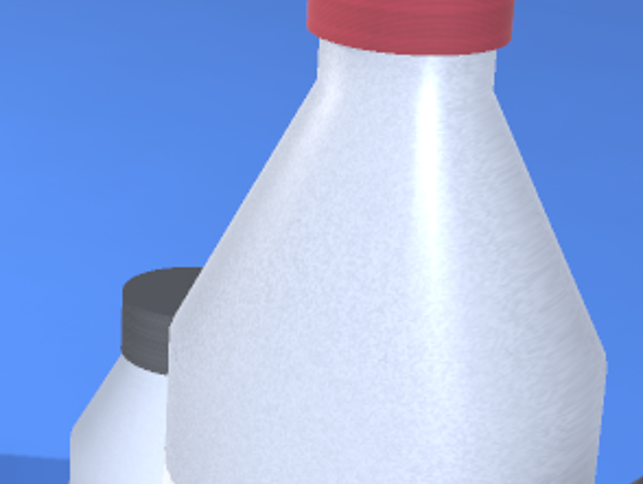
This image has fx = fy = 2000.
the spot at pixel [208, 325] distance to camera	29.3 cm
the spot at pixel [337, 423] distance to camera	27.8 cm
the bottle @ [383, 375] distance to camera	27.8 cm
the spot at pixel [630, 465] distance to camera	60.6 cm
